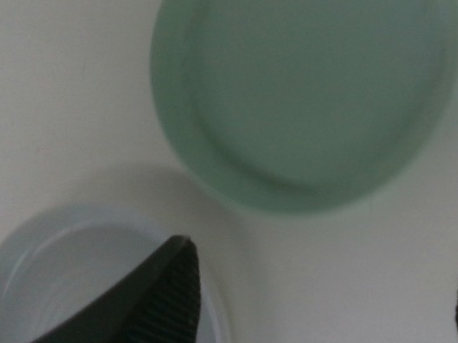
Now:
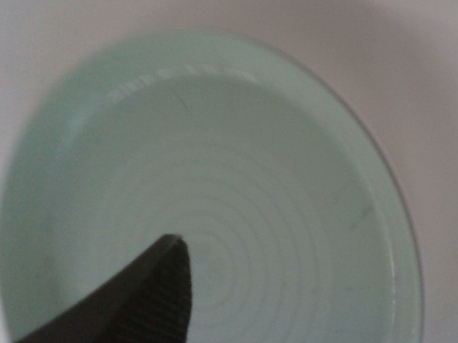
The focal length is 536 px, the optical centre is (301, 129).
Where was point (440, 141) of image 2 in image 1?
[261, 265]
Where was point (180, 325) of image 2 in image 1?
on the gripper
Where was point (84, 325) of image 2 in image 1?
on the gripper
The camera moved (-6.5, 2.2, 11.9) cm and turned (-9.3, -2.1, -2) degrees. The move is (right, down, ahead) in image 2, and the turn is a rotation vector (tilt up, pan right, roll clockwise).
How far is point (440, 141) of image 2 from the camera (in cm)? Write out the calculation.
Match in image 1: (261, 265)
Lens distortion: small
With the camera's turn undone = (261, 265) rotated by (9.3, 2.1, 2) degrees = (278, 174)
Shift in x = 278 - 440 = -162 px
Pixels from centre = 278 - 301 = -23 px
Depth = (focal length * move right - pixels from centre * move ahead) / shift = (536 * (-6.5) - (-23) * 11.9) / (-162) = (-3484 - (-273.7)) / (-162) = -3210.3 / (-162) = 19.8 cm
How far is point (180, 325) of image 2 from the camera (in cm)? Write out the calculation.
Match in image 1: it moves with the camera, so can't triangulate
Estimated depth: about 11.3 cm
